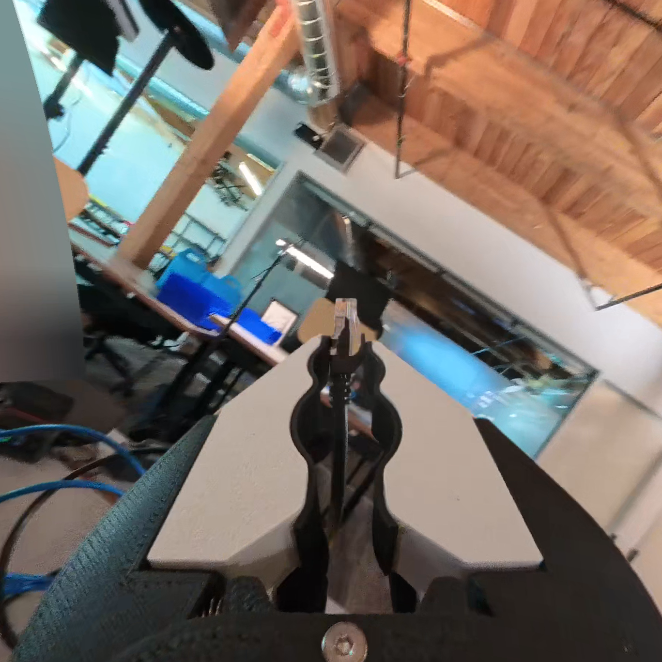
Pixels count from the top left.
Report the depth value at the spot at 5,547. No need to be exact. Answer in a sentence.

It's about 39 cm away.

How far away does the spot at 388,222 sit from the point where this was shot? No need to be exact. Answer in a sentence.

I'd estimate 419 cm.

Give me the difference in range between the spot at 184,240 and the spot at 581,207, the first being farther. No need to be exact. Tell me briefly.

102 cm behind.

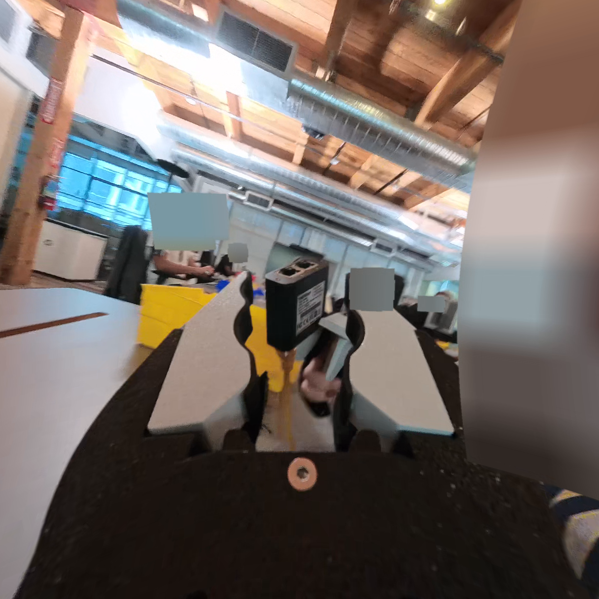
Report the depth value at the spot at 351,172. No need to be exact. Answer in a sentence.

It's about 493 cm away.

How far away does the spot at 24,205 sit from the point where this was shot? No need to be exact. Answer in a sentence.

I'd estimate 259 cm.

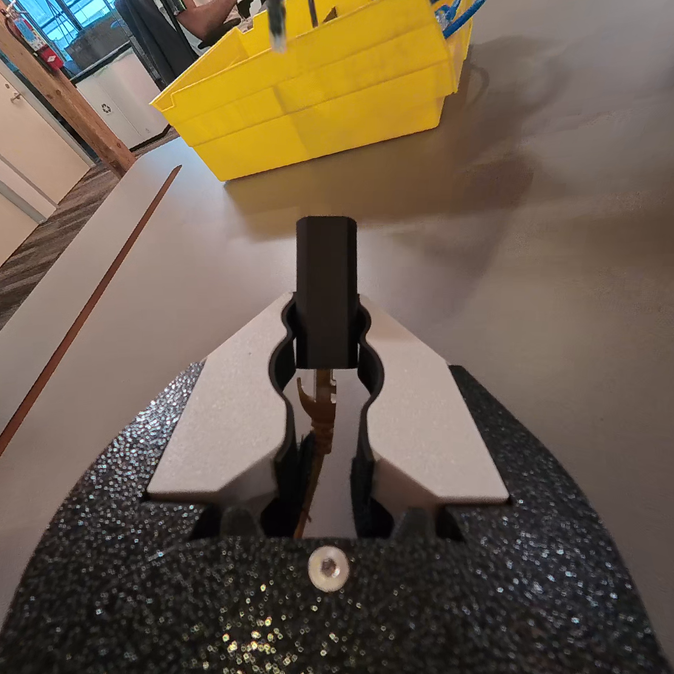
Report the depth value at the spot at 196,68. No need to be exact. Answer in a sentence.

It's about 39 cm away.

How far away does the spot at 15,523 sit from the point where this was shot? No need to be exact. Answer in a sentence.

I'd estimate 22 cm.

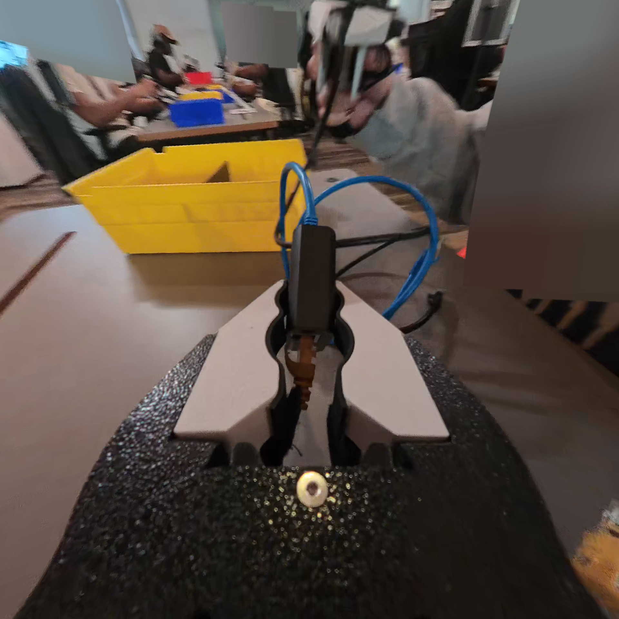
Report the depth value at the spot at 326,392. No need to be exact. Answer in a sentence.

It's about 21 cm away.

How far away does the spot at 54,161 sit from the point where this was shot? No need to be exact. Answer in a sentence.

I'd estimate 155 cm.

